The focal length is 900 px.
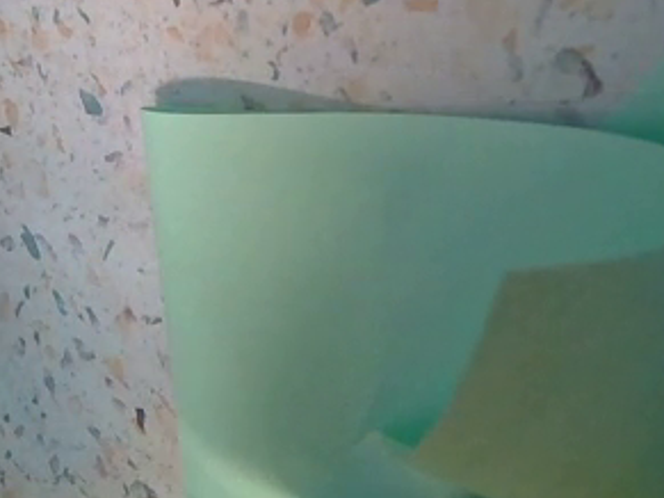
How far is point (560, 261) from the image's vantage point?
7.6 cm

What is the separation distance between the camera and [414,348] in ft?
0.29

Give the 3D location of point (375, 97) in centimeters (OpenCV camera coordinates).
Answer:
(0.4, -1.4, 8.5)

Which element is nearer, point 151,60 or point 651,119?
point 651,119

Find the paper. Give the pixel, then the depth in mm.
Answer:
[416,272], 86 mm

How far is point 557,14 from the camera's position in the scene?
72mm

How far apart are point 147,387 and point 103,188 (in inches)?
1.05

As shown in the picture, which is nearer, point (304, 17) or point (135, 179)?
point (304, 17)

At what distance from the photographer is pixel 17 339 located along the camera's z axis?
136mm

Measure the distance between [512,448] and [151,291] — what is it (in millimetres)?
51

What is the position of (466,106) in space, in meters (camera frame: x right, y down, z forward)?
(0.012, -0.013, 0.079)

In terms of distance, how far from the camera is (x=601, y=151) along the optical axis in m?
0.07

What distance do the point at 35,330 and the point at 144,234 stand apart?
0.03 meters

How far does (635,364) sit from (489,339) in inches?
0.54

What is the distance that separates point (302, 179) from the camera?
9.1 centimetres

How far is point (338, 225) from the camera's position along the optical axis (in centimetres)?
9.0

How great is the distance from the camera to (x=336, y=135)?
87mm

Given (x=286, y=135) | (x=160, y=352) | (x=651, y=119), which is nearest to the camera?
(x=651, y=119)
